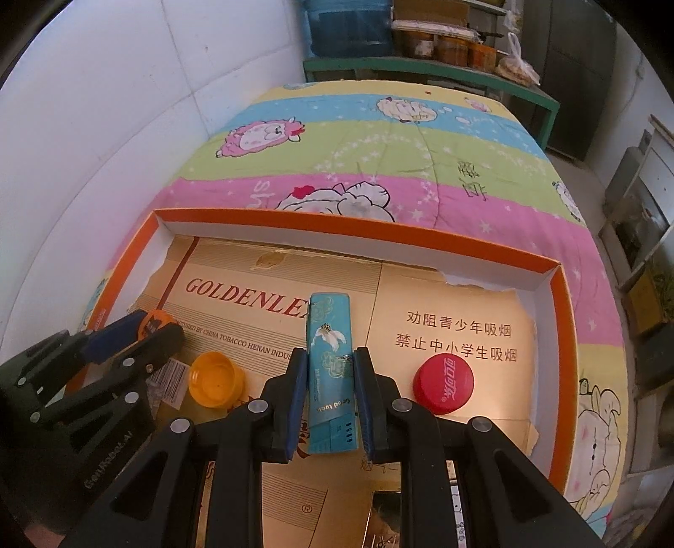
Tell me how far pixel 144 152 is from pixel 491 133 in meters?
0.449

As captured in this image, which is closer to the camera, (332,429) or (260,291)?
(332,429)

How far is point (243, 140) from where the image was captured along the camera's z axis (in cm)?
28.6

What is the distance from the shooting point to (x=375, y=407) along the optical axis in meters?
0.079

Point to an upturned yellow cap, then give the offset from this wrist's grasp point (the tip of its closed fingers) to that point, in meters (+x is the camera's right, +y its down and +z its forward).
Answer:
(216, 378), offset (-0.061, 0.010, -0.011)

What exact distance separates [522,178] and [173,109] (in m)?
0.438

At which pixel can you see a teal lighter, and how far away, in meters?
(331, 371), 0.114 meters

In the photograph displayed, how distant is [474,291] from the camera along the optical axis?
0.461 feet

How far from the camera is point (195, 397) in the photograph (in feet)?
0.365

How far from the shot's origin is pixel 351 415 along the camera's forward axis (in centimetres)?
10.6

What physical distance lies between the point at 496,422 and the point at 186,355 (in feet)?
0.582

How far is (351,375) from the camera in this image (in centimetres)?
11.4

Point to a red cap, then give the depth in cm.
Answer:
(443, 382), 10.6 cm

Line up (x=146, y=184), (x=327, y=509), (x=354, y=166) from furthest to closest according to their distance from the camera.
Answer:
(x=146, y=184), (x=354, y=166), (x=327, y=509)

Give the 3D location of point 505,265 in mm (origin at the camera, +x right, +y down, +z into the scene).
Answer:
(101, -13, 127)

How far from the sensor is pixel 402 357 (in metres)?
0.126

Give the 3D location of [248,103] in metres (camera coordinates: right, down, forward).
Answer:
(-0.164, -0.360, 0.393)

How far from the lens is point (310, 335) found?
124mm

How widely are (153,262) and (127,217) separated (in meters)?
0.117

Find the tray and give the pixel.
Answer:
(560, 337)

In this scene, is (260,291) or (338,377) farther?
(260,291)
